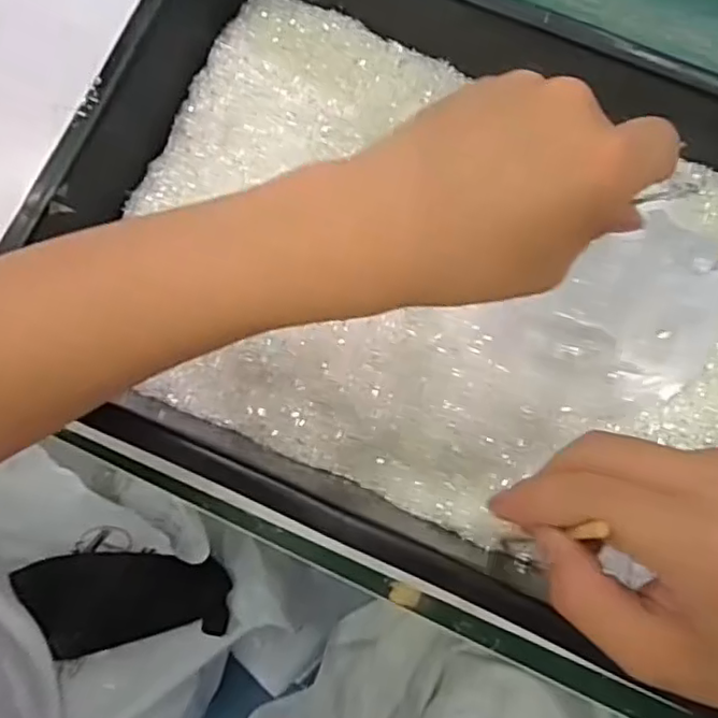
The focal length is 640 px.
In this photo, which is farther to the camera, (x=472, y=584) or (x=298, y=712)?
(x=298, y=712)

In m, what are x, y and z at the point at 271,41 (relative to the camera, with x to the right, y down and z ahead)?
(-0.048, -0.184, 0.374)

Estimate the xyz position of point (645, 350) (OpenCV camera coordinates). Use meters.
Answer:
(0.154, -0.005, 0.324)

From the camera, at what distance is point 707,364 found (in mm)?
325

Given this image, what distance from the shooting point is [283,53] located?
0.37 meters

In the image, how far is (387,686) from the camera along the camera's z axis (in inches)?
17.74

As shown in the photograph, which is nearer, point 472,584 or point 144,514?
point 472,584

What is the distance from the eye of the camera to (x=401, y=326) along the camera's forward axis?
0.35 metres

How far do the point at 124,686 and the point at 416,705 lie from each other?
1.955ft

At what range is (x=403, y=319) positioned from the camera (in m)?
0.35

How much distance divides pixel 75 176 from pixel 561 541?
0.29m

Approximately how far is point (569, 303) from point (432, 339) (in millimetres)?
77

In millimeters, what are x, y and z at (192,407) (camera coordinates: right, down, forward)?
(-84, 24, 365)

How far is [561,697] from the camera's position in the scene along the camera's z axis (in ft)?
1.41

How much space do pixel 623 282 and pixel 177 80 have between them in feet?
0.88

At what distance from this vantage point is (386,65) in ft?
1.20

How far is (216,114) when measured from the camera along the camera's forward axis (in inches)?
14.82

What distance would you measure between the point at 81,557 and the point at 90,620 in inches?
3.43

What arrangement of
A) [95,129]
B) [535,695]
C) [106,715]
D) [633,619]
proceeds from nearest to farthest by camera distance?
[633,619] → [95,129] → [535,695] → [106,715]

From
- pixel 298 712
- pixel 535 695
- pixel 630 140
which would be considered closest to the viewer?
pixel 630 140

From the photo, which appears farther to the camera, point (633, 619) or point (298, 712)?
point (298, 712)

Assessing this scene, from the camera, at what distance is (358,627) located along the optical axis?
0.50m

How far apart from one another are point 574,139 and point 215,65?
25.9 cm
